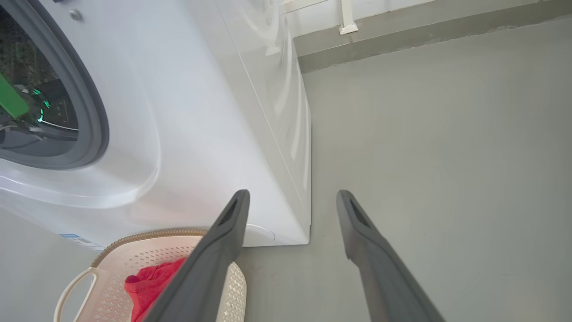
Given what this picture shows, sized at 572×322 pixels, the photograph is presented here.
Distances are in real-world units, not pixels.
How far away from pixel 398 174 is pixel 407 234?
0.522ft

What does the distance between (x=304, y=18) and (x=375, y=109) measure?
2.247 ft

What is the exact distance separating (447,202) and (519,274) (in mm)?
166

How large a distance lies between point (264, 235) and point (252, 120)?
25.8 centimetres

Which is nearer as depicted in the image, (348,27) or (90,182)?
(90,182)

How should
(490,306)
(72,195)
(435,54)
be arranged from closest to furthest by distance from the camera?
1. (490,306)
2. (72,195)
3. (435,54)

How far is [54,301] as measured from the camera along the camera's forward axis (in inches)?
22.90

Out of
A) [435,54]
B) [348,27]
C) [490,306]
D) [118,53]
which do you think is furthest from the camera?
[348,27]

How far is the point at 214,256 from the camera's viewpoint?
0.236 ft

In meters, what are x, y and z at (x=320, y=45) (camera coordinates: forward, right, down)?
(0.966, 0.161, -0.597)

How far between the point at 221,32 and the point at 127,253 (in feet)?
1.582

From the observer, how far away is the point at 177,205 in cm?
35.7

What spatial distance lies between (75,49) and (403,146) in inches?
25.50

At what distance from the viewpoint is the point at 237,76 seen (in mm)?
210

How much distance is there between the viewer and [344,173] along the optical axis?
0.582m

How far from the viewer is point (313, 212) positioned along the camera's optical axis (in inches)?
20.88

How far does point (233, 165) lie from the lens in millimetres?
272

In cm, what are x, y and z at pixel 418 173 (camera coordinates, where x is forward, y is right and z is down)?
(52.0, 32.3, -1.3)

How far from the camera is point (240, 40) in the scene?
0.219 metres

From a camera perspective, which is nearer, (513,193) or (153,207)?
(153,207)

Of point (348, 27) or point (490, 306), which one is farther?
point (348, 27)

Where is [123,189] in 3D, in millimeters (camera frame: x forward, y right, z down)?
(366, -275, 17)

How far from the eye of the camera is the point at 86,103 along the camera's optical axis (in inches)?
9.27
